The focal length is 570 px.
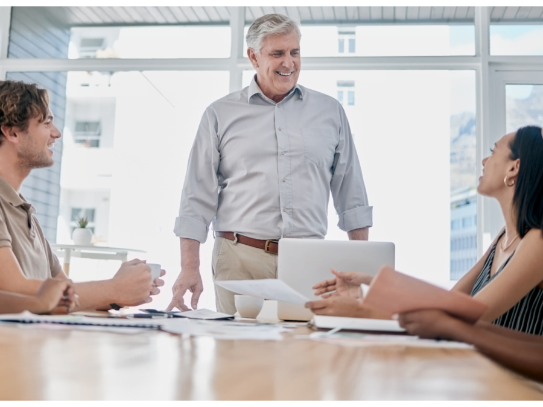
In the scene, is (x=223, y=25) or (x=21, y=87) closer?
(x=21, y=87)

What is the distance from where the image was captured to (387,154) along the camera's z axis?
4.39 meters

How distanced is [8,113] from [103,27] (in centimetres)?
338

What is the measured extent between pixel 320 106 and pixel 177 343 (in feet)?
5.95

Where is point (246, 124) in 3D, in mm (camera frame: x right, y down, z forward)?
(-108, -341, 2445)

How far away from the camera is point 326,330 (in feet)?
3.90

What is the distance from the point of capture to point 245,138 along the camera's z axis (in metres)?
2.41

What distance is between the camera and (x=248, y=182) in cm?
236

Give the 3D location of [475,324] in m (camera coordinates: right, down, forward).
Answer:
(0.30, 0.18, 0.86)

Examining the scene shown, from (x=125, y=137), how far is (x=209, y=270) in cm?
130

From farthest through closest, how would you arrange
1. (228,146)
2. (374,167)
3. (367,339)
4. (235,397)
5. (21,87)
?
(374,167), (228,146), (21,87), (367,339), (235,397)

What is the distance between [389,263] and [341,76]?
3.15 metres

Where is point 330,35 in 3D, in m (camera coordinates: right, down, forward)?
(0.47, -1.33, 4.51)

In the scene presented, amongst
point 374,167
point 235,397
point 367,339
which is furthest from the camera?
point 374,167

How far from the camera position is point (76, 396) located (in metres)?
0.52

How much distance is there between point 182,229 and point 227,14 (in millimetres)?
2832

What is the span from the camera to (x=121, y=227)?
4.56 meters

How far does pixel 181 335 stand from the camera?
97 cm

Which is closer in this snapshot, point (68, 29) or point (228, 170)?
point (228, 170)

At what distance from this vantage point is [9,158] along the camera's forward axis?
1608mm

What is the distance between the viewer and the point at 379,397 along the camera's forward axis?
562 millimetres

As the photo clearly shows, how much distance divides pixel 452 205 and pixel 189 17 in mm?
2553

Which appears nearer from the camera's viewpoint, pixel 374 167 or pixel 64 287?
pixel 64 287
